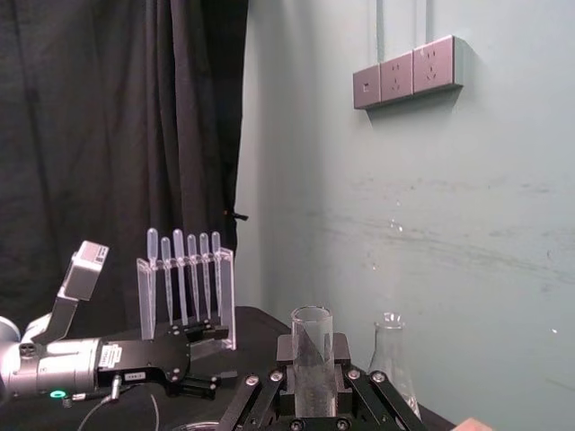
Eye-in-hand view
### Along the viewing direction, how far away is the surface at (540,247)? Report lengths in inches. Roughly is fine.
23 inches.

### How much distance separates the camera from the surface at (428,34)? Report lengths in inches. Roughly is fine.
28 inches.

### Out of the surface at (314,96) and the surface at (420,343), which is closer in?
The surface at (420,343).

